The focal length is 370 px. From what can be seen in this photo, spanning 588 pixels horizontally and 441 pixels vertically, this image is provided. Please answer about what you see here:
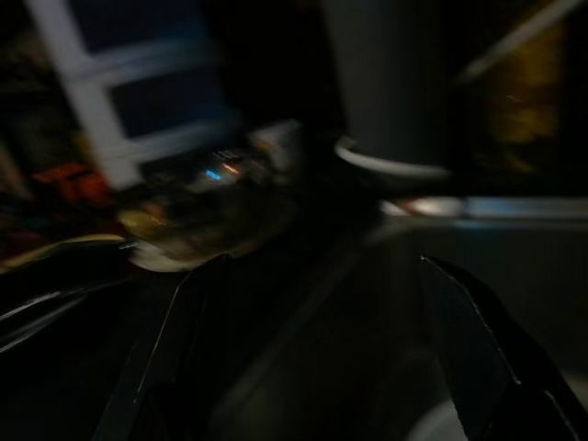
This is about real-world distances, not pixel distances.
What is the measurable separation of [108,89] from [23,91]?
1.804 feet

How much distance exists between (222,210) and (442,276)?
29.0 cm

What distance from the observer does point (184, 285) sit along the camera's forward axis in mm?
87

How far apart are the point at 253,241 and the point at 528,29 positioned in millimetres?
312

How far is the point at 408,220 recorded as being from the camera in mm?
379

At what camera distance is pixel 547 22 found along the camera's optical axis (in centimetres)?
30.9

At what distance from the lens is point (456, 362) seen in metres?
0.086

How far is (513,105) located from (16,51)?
1.059m

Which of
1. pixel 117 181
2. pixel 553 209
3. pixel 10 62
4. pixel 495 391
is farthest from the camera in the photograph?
pixel 10 62

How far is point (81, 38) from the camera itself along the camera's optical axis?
466 mm

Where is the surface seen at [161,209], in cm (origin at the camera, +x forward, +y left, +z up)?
(34.9, 12.5, 0.6)

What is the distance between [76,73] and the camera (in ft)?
1.569

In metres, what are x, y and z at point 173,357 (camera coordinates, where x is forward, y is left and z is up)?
(0.068, 0.022, -0.026)

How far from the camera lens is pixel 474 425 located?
0.076 m

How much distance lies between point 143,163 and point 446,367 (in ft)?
1.688

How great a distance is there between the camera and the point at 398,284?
0.397m

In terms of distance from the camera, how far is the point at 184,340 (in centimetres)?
7.2

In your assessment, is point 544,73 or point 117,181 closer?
point 544,73

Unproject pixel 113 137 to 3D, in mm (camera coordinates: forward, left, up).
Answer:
(515, 252, 110)

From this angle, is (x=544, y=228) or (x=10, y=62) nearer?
(x=544, y=228)

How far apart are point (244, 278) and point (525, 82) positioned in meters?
0.328

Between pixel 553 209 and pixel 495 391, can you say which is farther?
pixel 553 209

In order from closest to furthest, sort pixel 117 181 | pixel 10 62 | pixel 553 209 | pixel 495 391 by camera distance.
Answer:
pixel 495 391 < pixel 553 209 < pixel 117 181 < pixel 10 62
